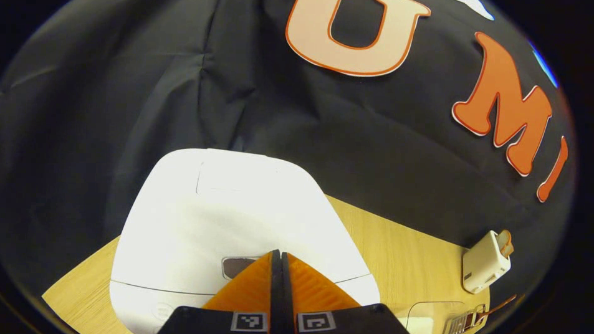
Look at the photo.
Along the camera's viewing axis, the point at x=393, y=292 is 32.2cm out.
In this photo, of the point at x=197, y=120 and the point at x=117, y=146, the one closer to the camera is the point at x=117, y=146.
Given the point at x=204, y=70 and the point at x=159, y=96, the farther one from the lens is the point at x=204, y=70.
